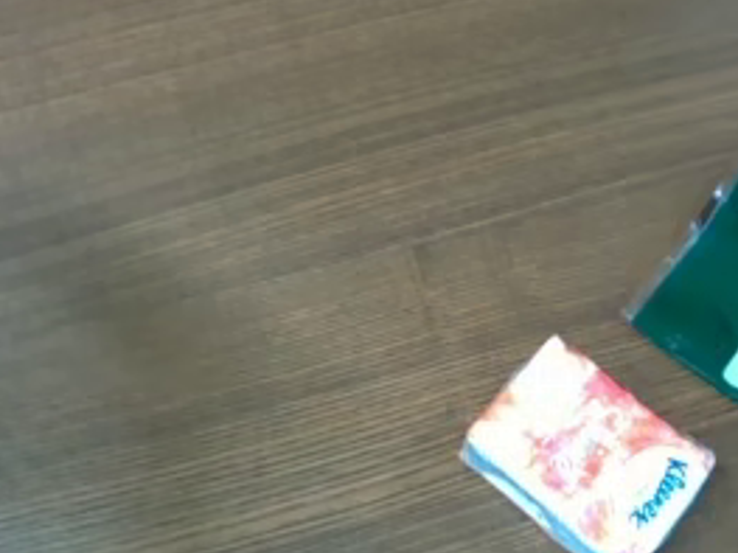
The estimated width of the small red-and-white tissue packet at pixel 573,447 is 7.3 cm.
